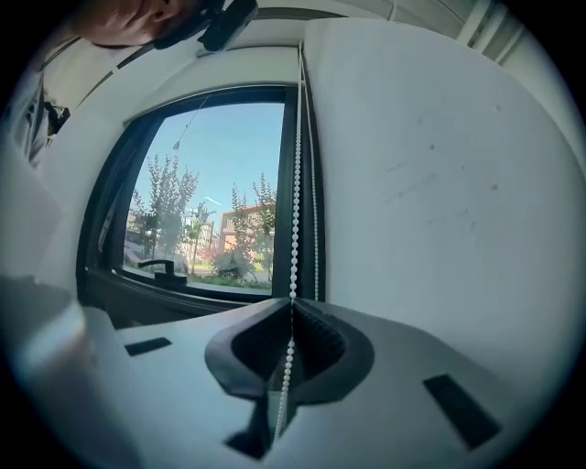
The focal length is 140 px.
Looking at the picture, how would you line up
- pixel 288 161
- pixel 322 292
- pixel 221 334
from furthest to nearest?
pixel 288 161 > pixel 322 292 > pixel 221 334

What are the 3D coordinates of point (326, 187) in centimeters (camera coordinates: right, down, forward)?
(5.4, -7.5, 21.8)

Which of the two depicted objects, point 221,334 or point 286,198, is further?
point 286,198

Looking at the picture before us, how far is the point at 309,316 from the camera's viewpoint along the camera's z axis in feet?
0.275

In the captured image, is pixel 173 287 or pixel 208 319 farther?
pixel 173 287

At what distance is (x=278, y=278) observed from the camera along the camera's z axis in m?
0.229

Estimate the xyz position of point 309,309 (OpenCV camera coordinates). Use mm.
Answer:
(11, 53, 89)

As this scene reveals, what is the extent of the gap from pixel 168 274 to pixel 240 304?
0.846 feet

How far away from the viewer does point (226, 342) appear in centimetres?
5.0

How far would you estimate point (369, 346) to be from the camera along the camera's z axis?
47 mm

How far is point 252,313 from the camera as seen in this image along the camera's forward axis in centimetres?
7.9

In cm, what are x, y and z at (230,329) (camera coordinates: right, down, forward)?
(-3.3, 5.0, 6.0)

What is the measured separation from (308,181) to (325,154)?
6.0 cm

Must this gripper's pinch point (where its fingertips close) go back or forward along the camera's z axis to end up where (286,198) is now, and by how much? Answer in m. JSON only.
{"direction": "forward", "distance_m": 0.156}

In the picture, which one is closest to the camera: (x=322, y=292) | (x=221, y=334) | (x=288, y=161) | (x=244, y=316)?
(x=221, y=334)

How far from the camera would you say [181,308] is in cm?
20.3

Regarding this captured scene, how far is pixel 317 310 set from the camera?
3.43 inches

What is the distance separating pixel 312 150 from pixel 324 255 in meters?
0.197

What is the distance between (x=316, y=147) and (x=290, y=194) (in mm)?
107

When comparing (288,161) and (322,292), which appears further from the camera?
(288,161)

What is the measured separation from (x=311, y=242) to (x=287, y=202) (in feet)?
0.314

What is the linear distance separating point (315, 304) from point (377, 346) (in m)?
0.054

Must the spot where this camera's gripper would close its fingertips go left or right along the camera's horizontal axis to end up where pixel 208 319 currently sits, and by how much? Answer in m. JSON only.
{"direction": "left", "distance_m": 0.043}

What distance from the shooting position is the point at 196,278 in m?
0.335

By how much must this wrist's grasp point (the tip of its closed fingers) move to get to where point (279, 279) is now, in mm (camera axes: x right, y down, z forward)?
(-16, 27, 122)

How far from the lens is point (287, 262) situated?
0.769ft

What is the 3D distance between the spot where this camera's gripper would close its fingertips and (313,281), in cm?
9.9
